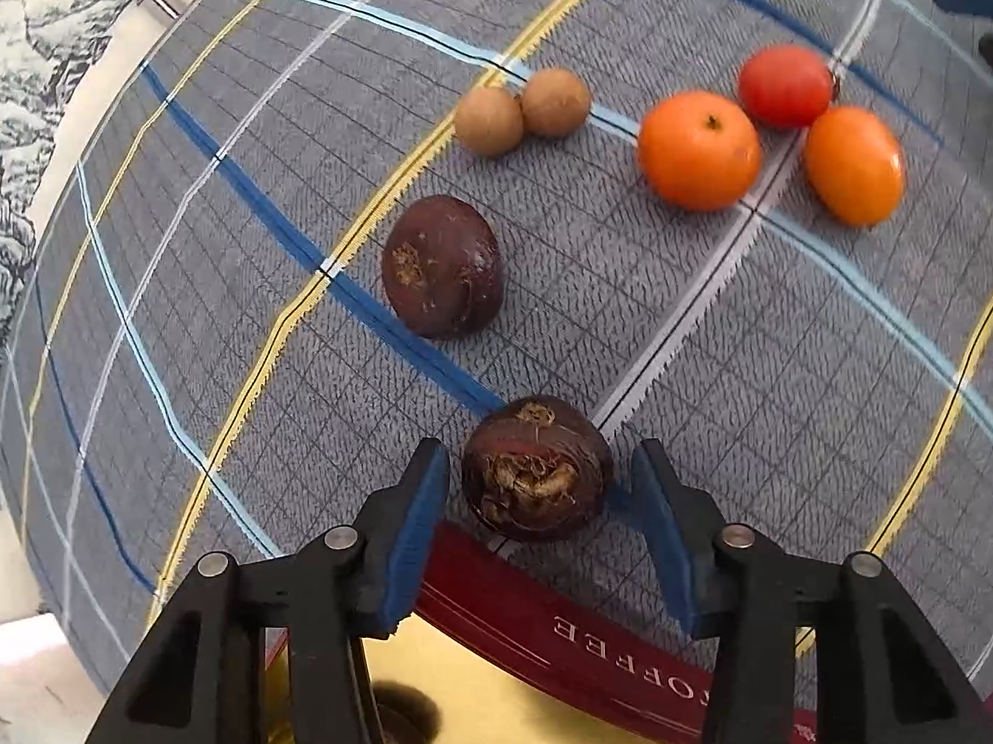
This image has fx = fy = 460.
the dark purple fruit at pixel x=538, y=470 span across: 39 mm.
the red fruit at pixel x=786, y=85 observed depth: 118 mm.
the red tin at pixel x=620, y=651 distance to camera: 107 mm.
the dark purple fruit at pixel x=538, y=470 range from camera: 108 mm.
